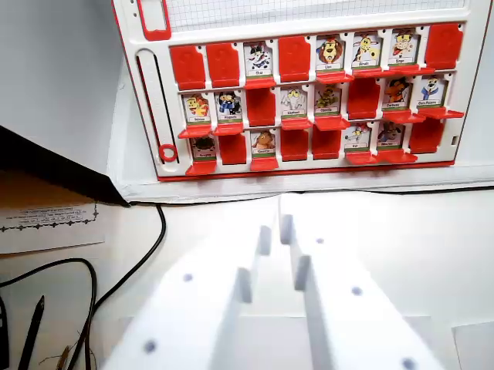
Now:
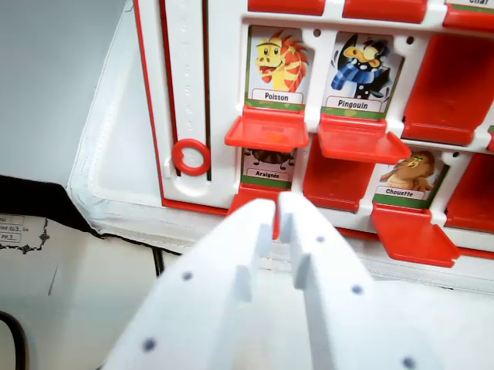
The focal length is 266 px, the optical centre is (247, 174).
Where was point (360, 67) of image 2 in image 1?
[227, 102]
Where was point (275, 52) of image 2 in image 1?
[194, 102]
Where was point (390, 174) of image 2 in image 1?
[256, 143]
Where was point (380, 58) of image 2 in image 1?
[233, 98]
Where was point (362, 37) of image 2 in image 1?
[224, 92]
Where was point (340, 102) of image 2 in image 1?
[225, 117]
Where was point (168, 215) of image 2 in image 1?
[162, 186]
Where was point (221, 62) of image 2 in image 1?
[173, 109]
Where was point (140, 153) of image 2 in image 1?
[142, 160]
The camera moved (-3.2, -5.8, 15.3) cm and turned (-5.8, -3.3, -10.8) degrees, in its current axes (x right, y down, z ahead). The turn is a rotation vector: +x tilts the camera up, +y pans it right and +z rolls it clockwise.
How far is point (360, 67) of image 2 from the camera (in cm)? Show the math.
Same point in image 1: (227, 102)
Lens distortion: small
Without the rotation = (227, 102) rotated by (5.8, 3.3, 10.8) degrees = (259, 71)
Shift in x = 259 - 360 = -101 px
Pixels from centre = 259 - 247 = 12 px
Depth = (focal length · move right - pixels from centre · move ahead) / shift = (266 · (-3.2) - 12 · 15.3) / (-101) = (-851.2 - 183.6) / (-101) = -1034.8 / (-101) = 10.2 cm
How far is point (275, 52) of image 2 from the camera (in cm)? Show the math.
Same point in image 1: (194, 102)
Lens distortion: small
Without the rotation = (194, 102) rotated by (5.8, 3.3, 10.8) degrees = (225, 65)
Shift in x = 225 - 275 = -50 px
Pixels from centre = 225 - 247 = -22 px
Depth = (focal length · move right - pixels from centre · move ahead) / shift = (266 · (-3.2) - (-22) · 15.3) / (-50) = (-851.2 - (-336.6)) / (-50) = -514.6 / (-50) = 10.3 cm
